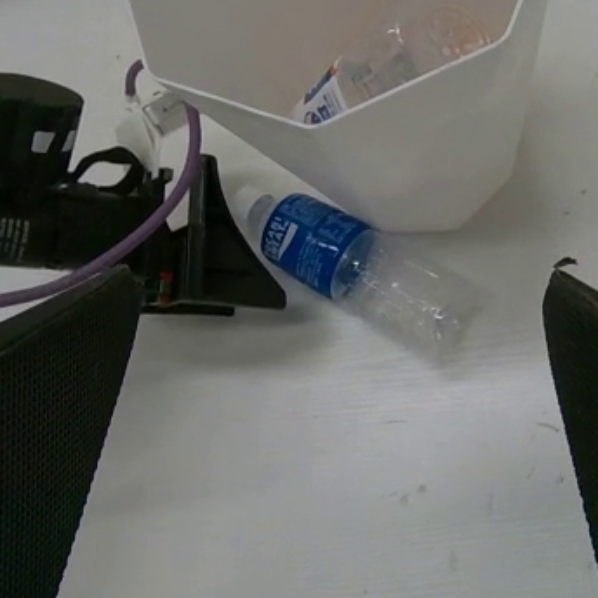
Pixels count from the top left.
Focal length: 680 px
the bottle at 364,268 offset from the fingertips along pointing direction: 225 millimeters.
